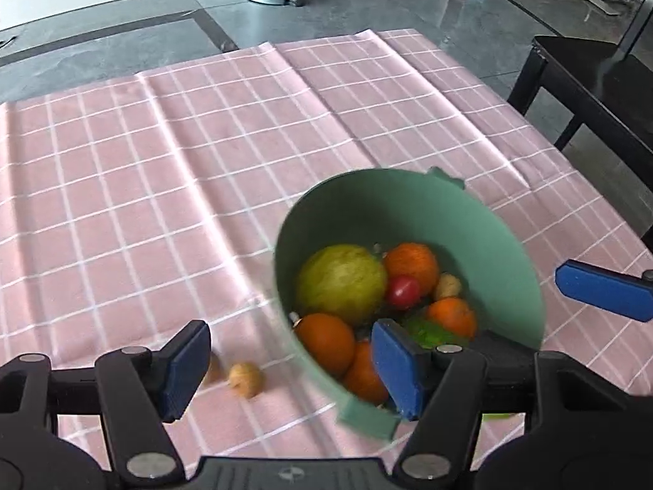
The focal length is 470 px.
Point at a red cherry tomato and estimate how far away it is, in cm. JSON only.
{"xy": [404, 290], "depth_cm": 33.0}
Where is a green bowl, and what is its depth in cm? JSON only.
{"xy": [387, 208], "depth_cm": 37.7}
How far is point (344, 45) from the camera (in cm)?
63.1
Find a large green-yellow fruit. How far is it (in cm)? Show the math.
Position in the image: (342, 282)
Edge pixels: (299, 273), (384, 292)
Apparent size = √((384 − 299)² + (292 − 273)²) = 87 px
Real size ≈ 6.2 cm
Depth = focal length × real size / apparent size = 470 × 6.2 / 87 = 33.5 cm
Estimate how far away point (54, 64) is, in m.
1.21
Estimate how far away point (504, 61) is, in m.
1.60
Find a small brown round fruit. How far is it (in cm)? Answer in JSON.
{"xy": [244, 375], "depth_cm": 30.0}
